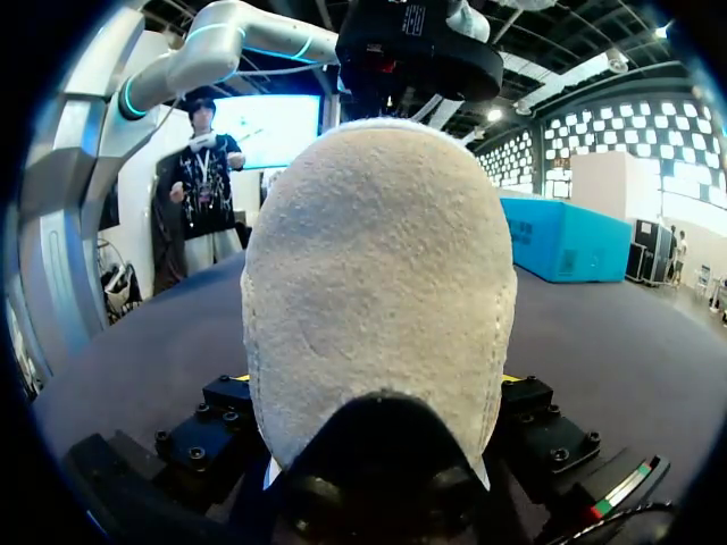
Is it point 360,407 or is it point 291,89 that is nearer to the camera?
point 360,407

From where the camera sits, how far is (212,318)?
20.7cm

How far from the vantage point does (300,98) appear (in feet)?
4.811

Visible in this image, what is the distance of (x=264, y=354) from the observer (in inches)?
1.97

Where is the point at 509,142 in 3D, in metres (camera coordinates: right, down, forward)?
(3.600, -3.793, 5.121)

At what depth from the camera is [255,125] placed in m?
1.409

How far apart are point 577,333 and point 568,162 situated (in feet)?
19.622

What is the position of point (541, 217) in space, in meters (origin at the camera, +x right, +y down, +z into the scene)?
(0.296, -0.113, 0.355)

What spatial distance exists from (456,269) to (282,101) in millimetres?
2140

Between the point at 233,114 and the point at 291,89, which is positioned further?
the point at 291,89

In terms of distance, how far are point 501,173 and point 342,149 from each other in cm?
703.4

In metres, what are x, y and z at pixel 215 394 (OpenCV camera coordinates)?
(-0.059, 0.041, 0.063)

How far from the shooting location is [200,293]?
0.879 ft

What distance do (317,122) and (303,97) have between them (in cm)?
27.3

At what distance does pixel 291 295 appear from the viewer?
0.049 m

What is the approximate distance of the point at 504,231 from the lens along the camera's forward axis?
54 millimetres

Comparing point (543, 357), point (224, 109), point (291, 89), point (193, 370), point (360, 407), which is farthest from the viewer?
point (291, 89)

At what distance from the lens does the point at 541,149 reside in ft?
14.065

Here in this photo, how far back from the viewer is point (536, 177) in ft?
15.422

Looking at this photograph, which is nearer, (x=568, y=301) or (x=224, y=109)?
(x=568, y=301)

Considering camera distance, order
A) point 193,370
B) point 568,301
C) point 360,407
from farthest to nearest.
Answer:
point 568,301 → point 193,370 → point 360,407

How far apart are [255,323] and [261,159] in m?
1.965

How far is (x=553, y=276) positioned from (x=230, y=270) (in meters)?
0.573
